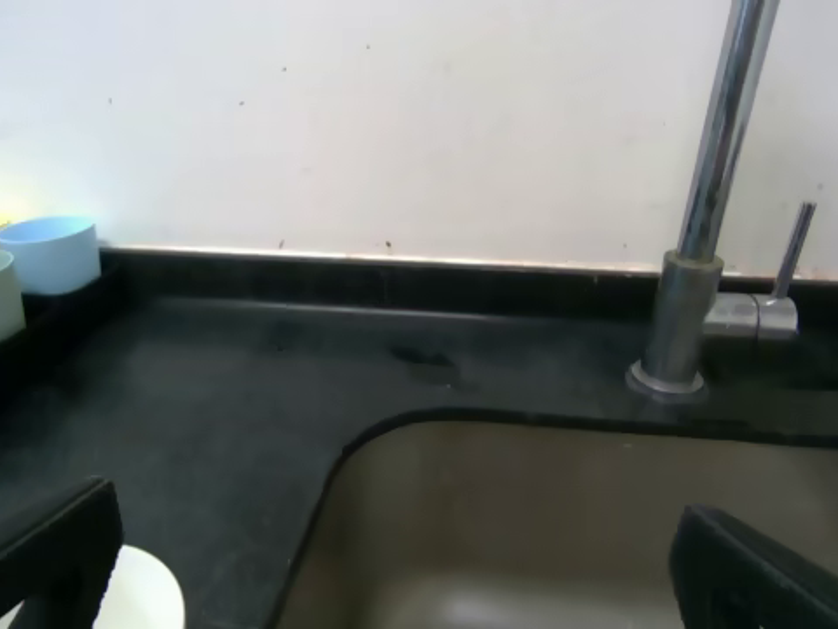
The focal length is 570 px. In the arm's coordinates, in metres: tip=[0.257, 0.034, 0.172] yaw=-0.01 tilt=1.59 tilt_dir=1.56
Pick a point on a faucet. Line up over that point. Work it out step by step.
Faucet: at (695, 313)
Going straight down, the gripper lands: below the picture
Error right in the picture ~ 0.192 m
Error up in the picture ~ 0.277 m
Picture right, in the arm's axes = (cos(yaw), sin(yaw)) = (cos(-0.01), sin(-0.01)) = (1.000, -0.010)
Picture up, in the arm's axes = (-sin(yaw), cos(yaw)) = (0.010, 1.000)
Move = error right * picture right + error up * picture up = 0.192 * (1.000, -0.010) + 0.277 * (0.010, 1.000) = (0.195, 0.275) m
Target = tip + move = (0.257, 0.034) + (0.195, 0.275) = (0.452, 0.309) m
Length of the move = sqrt(0.195**2 + 0.275**2) = 0.337 m
Already lined up (within 0.02 m)? 0.337 >= 0.02, so no
